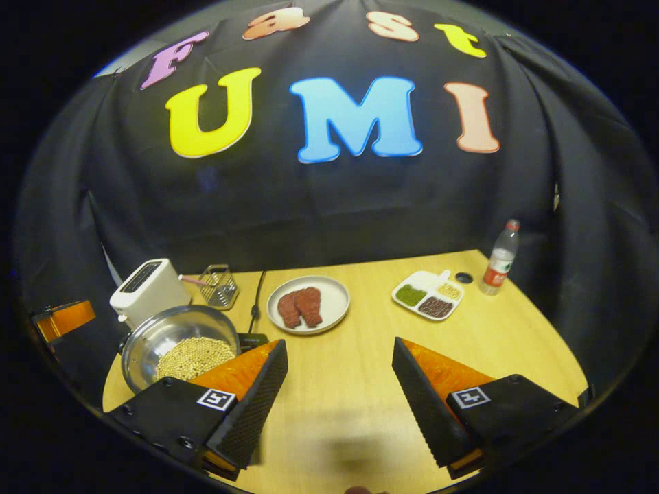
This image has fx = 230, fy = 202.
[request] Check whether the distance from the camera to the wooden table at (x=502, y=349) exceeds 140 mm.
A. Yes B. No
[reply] A
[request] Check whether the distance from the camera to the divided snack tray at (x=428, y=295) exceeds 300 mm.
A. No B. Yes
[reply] B
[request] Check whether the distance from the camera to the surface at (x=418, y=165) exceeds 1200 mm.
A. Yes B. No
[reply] B
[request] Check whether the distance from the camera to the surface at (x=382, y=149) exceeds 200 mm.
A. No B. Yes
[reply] B
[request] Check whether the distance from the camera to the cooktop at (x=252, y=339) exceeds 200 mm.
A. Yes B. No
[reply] A
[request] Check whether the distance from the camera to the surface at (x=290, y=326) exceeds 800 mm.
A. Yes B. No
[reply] B
